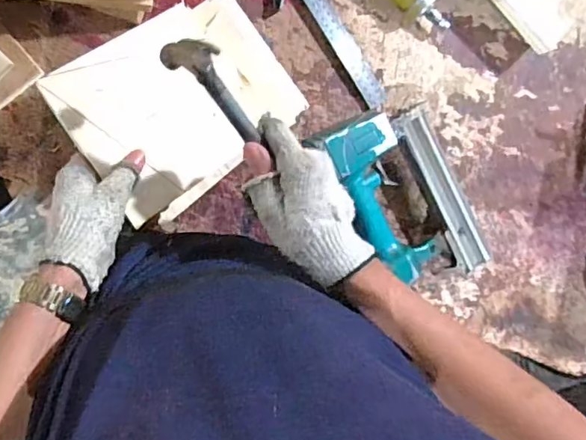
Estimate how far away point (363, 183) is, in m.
0.588
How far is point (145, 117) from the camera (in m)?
0.536
